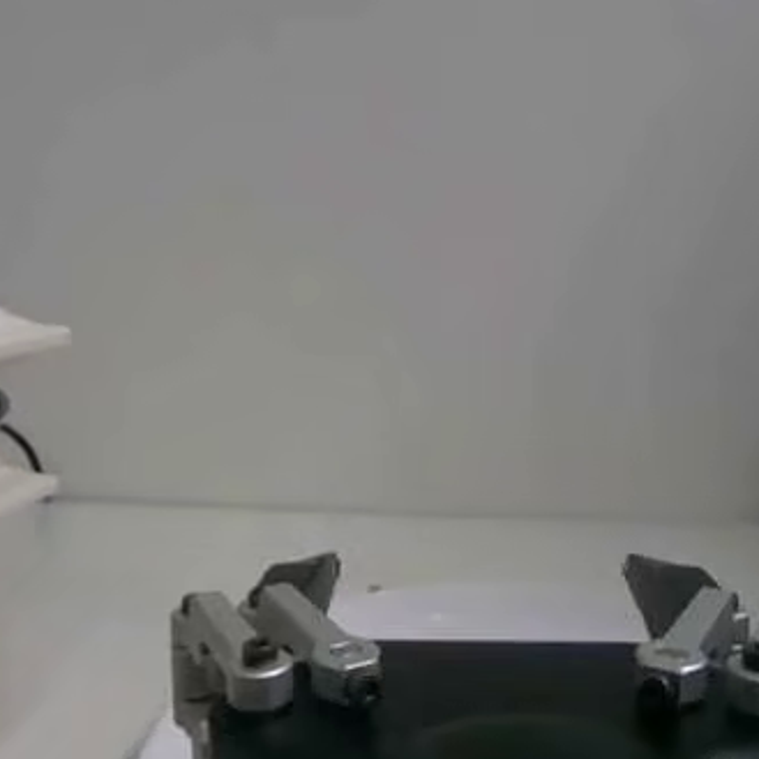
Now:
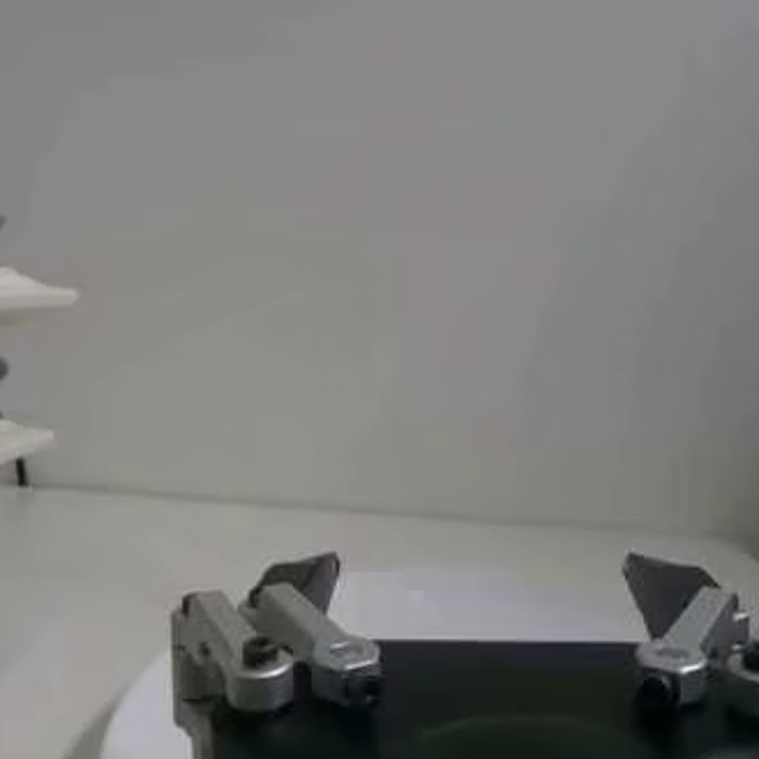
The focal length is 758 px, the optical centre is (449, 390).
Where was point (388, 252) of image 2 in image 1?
[401, 249]
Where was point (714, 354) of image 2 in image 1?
[745, 337]
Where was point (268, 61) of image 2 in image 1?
[266, 56]
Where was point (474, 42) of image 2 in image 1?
[479, 23]
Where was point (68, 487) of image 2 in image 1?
[86, 499]
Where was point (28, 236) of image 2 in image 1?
[35, 252]
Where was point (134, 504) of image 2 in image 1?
[158, 518]
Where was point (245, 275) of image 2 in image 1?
[256, 280]
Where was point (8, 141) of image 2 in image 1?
[7, 156]
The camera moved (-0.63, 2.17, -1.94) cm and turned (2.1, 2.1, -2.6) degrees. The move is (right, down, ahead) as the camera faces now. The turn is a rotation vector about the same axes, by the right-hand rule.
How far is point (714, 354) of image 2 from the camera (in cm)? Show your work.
Same point in image 1: (745, 337)
Lens distortion: small
Without the rotation = (745, 337) rotated by (-2.1, -2.1, 2.6) degrees = (714, 378)
Shift in y = 378 - 354 = 24 px
Pixels from centre = 378 - 390 = -12 px
Depth = (focal length * move down - pixels from centre * move ahead) / shift = (758 * 2.17 - (-12) * (-1.94)) / 24 = (1644.86 - 23.28) / 24 = 1621.58 / 24 = 67.6 cm
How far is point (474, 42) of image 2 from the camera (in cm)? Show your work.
Same point in image 1: (479, 23)
Lens distortion: small
Without the rotation = (479, 23) rotated by (-2.1, -2.1, 2.6) degrees = (467, 58)
Shift in y = 58 - 42 = 16 px
Pixels from centre = 58 - 390 = -332 px
Depth = (focal length * move down - pixels from centre * move ahead) / shift = (758 * 2.17 - (-332) * (-1.94)) / 16 = (1644.86 - 644.08) / 16 = 1000.78 / 16 = 62.5 cm
